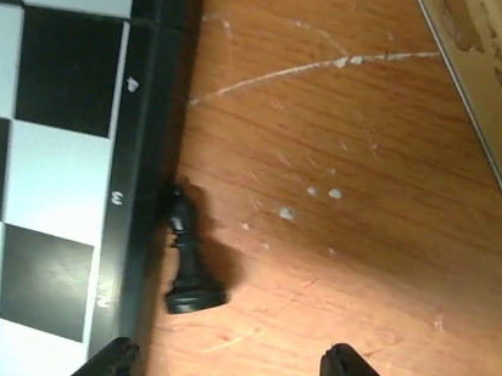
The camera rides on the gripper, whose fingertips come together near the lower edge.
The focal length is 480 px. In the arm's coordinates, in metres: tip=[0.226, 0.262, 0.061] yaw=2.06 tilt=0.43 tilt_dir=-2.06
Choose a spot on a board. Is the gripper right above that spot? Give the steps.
Board: pixel (18, 41)
Going straight down, the gripper lands at: (278, 284)
Gap right in the image ≈ -0.072 m
Gap up in the image ≈ 0.072 m
Image right, in the arm's axes = (cos(yaw), sin(yaw)) = (cos(2.06), sin(2.06)) = (-0.470, 0.883)
Image up, in the arm's axes = (-sin(yaw), cos(yaw)) = (-0.883, -0.470)
Move = gap right · image right + gap up · image up = -0.072 · (-0.470, 0.883) + 0.072 · (-0.883, -0.470) = (-0.030, -0.097) m
Goal = tip + move = (0.226, 0.262) + (-0.030, -0.097) = (0.196, 0.165) m
Distance to move = √((-0.030)² + (-0.097)²) = 0.102 m
Lined up (within 0.02 m)? 0.102 ≥ 0.02, so no
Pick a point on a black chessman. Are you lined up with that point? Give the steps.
Black chessman: pixel (197, 291)
Going straight down, the gripper lands at: (278, 284)
Gap right in the image ≈ -0.022 m
Gap up in the image ≈ -0.002 m
Image right, in the arm's axes = (cos(yaw), sin(yaw)) = (cos(2.06), sin(2.06)) = (-0.470, 0.883)
Image up, in the arm's axes = (-sin(yaw), cos(yaw)) = (-0.883, -0.470)
Move = gap right · image right + gap up · image up = -0.022 · (-0.470, 0.883) + (-0.002) · (-0.883, -0.470) = (0.012, -0.018) m
Goal = tip + move = (0.226, 0.262) + (0.012, -0.018) = (0.238, 0.244) m
Distance to move = √(0.012² + (-0.018)²) = 0.022 m
Lined up (within 0.02 m)? 0.022 ≥ 0.02, so no
